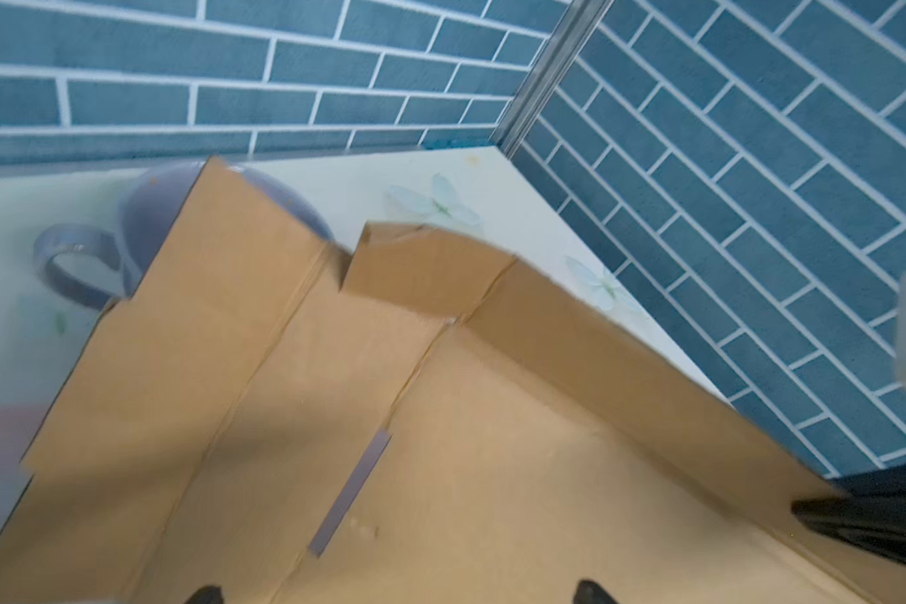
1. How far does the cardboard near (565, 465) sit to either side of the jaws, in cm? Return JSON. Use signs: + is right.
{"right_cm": 7.3}
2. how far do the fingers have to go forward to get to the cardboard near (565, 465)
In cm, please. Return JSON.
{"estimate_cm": 8.4}
